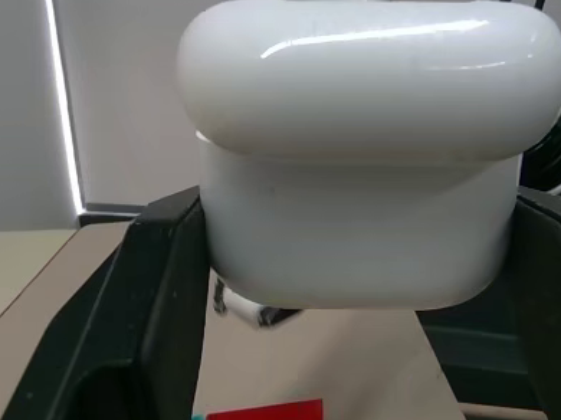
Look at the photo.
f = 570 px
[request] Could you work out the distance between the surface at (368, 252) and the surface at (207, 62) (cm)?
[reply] About 3.8 centimeters.
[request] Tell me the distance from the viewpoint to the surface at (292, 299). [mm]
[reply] I'd say 93 millimeters.
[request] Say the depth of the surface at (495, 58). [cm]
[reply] Close to 6.8 centimeters.
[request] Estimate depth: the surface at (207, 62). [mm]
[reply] It's about 72 millimeters away.
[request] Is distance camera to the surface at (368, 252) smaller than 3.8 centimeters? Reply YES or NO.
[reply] NO
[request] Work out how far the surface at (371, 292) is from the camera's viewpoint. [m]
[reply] 0.091 meters or so.
